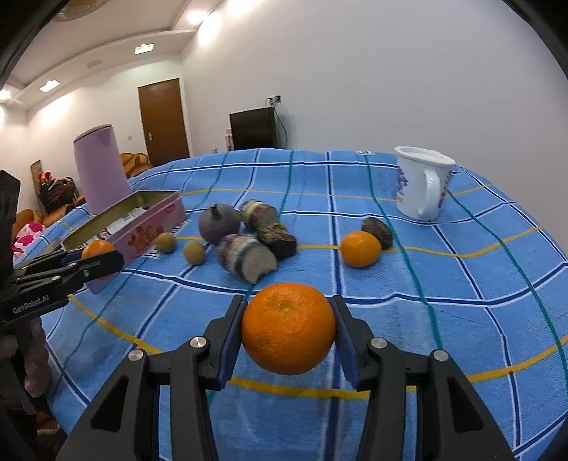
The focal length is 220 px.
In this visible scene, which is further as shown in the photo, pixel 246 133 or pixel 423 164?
pixel 246 133

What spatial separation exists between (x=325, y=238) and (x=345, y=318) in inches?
6.56

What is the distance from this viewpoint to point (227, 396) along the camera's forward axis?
0.11 m

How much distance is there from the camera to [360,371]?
0.06 meters

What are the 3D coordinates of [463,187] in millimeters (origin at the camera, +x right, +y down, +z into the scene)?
(329, -106, 296)

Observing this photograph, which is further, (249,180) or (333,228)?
(249,180)

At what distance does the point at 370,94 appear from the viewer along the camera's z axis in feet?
3.36

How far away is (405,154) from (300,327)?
0.28 metres

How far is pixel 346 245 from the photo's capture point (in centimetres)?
20.4

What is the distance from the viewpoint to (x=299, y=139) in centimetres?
164.7

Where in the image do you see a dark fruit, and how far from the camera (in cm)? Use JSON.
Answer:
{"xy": [378, 227], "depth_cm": 22.3}

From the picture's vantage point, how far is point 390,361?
61mm

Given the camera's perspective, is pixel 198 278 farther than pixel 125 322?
Yes

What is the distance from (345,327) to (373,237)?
13.6 centimetres

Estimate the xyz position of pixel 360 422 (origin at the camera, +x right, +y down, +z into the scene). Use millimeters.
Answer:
(43, 104, 90)

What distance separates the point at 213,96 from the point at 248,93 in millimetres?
964

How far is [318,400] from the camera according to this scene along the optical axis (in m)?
0.11

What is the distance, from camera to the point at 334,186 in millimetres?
382
